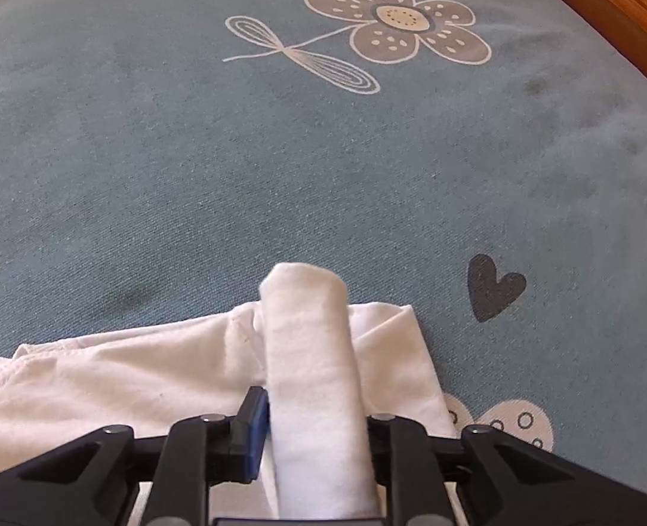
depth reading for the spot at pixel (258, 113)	261 mm.
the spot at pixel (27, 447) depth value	133 mm.
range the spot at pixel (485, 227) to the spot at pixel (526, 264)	33 mm.
